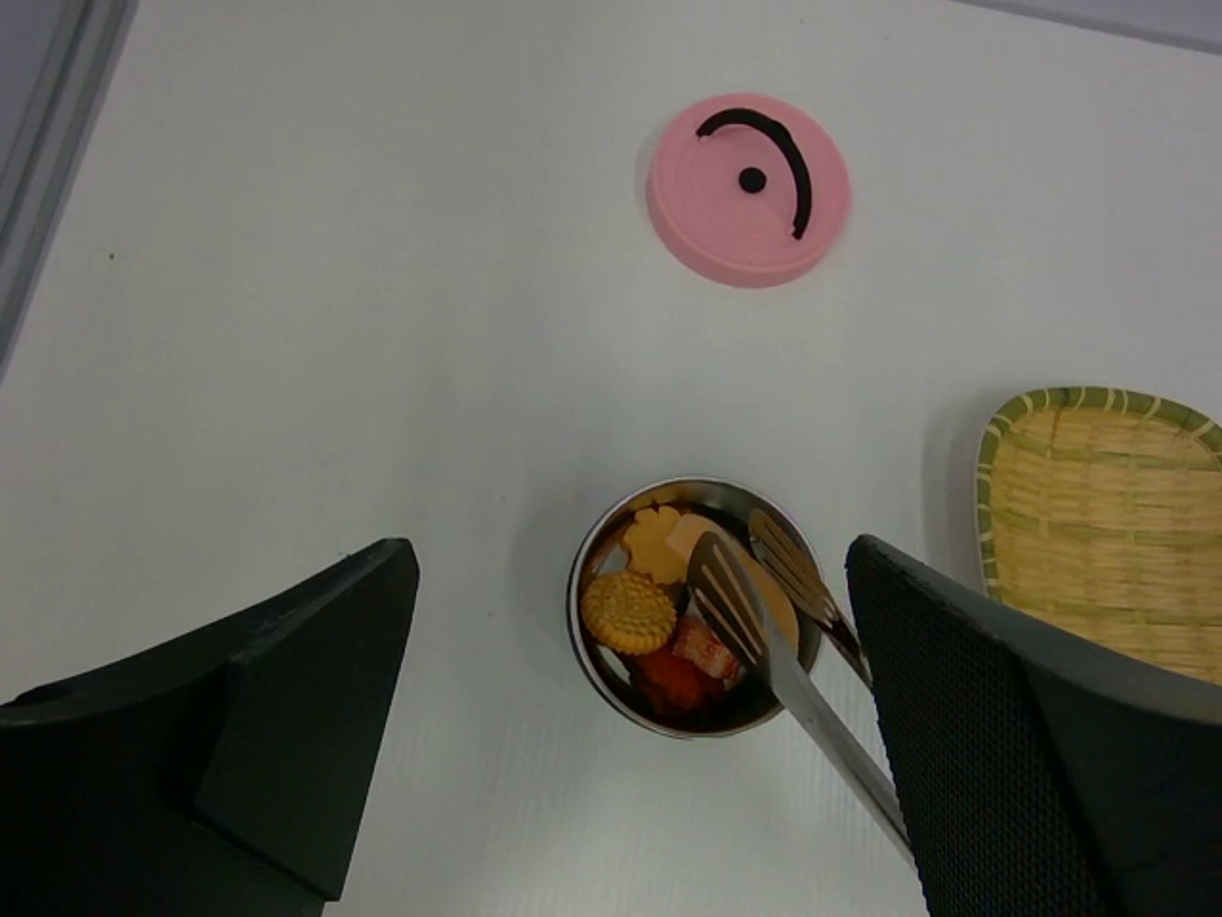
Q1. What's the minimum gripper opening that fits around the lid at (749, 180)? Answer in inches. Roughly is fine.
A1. 5 inches

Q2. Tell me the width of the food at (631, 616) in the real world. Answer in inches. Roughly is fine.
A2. 2 inches

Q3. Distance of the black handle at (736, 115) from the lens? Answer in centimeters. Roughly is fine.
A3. 45 centimeters

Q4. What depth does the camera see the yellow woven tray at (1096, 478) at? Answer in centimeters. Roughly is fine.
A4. 43 centimeters

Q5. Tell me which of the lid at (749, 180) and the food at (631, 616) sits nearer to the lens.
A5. the food

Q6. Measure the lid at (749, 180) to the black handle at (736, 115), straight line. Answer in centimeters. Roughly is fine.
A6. 4 centimeters

